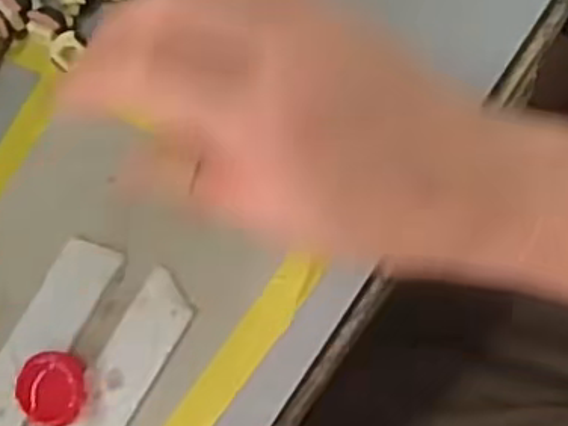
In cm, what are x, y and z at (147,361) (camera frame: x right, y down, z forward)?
(-5.2, 5.6, 33.7)

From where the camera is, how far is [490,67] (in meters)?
0.310

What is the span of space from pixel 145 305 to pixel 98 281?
0.071 ft

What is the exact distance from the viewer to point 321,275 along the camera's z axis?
324 millimetres

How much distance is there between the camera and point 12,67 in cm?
35.7

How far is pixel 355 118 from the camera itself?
0.829 feet

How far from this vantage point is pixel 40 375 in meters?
0.338

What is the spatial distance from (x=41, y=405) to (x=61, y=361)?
0.72 inches

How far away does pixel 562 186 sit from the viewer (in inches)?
10.33

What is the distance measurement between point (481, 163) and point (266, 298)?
10.5cm

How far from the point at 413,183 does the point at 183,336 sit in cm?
12.1

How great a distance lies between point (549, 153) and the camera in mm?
264

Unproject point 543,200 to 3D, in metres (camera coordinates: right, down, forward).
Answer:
(0.078, -0.004, 0.262)

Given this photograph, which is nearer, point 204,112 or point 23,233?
point 204,112

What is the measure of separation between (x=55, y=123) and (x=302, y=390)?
0.467 feet

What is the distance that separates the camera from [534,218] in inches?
10.34

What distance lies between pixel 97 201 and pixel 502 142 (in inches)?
6.42

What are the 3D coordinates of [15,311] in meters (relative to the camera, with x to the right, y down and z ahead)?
(-0.106, 0.039, 0.354)

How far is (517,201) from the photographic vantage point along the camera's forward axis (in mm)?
262
